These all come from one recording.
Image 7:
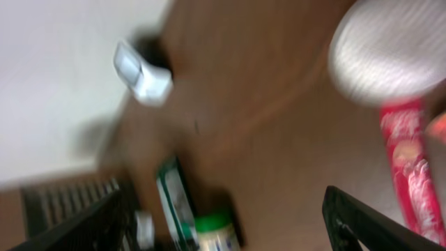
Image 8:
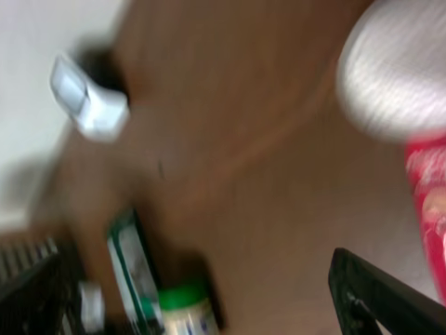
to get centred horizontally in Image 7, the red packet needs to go left.
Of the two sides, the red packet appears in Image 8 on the right.
